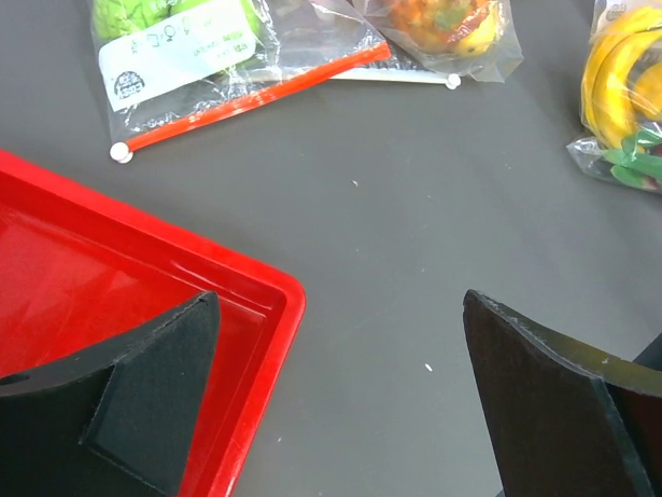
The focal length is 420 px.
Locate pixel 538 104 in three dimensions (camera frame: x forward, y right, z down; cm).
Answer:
(50.8, 25.5, -17.7)

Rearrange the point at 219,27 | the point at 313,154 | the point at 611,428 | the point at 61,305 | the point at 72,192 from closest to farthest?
the point at 611,428 < the point at 72,192 < the point at 61,305 < the point at 219,27 < the point at 313,154

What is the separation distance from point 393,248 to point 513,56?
24.4 cm

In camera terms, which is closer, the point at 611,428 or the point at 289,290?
the point at 611,428

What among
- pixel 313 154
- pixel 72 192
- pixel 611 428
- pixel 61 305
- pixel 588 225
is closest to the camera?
pixel 611 428

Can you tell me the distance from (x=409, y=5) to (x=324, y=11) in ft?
0.261

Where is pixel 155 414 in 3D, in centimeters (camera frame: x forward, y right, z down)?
(10.1, -4.2, 4.0)

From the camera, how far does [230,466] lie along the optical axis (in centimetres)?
24.7

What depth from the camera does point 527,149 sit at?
1.580 ft

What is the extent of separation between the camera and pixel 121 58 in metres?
0.358

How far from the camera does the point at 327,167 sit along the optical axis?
1.361ft

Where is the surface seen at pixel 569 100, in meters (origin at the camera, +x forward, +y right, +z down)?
(0.523, 0.303, -0.187)

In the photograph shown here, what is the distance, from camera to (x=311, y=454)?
333 millimetres

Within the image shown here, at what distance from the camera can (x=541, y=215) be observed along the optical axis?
17.99 inches

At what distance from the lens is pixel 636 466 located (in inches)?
2.44

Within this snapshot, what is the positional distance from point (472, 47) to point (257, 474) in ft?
1.430

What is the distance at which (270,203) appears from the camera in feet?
1.279

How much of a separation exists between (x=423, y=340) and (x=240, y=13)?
0.329m

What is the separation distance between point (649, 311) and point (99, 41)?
610 mm

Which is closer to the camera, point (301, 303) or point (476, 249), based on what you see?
point (301, 303)

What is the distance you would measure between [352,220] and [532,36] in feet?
1.238

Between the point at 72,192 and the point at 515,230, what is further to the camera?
the point at 515,230

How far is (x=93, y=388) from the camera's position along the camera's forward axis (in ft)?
0.249
